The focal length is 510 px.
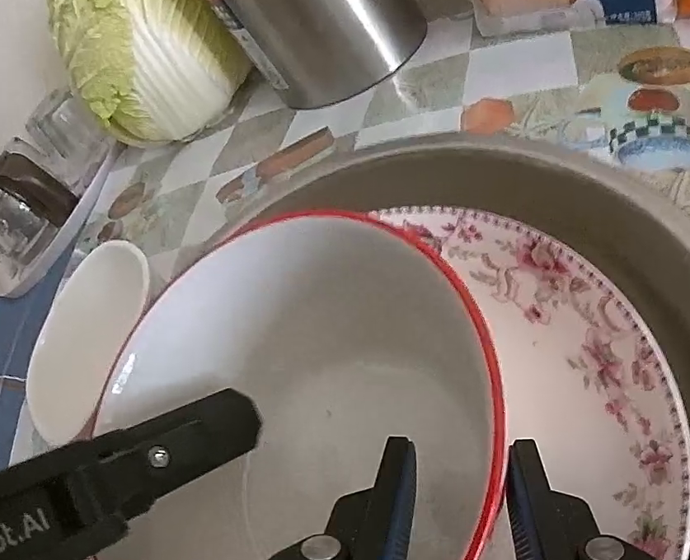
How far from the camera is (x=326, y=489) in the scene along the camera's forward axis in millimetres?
144

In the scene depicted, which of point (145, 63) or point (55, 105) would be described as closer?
point (145, 63)

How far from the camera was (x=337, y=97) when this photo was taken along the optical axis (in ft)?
1.124

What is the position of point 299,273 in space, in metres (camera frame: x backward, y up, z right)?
(-0.145, 0.002, -0.013)

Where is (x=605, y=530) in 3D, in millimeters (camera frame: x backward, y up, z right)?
(-107, -66, 66)

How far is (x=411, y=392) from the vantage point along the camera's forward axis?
0.469ft

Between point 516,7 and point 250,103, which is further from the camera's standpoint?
point 250,103

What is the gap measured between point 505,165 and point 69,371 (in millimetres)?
268

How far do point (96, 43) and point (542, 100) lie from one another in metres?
0.314

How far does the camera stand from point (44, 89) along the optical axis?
0.582 meters

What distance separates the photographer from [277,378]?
0.161m

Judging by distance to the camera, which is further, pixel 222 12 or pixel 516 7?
pixel 222 12

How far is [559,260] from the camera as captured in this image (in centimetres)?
13.5

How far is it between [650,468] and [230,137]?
0.377 metres

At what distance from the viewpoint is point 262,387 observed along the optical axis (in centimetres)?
16.1

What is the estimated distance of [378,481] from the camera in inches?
3.90

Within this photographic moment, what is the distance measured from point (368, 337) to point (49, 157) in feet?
1.872
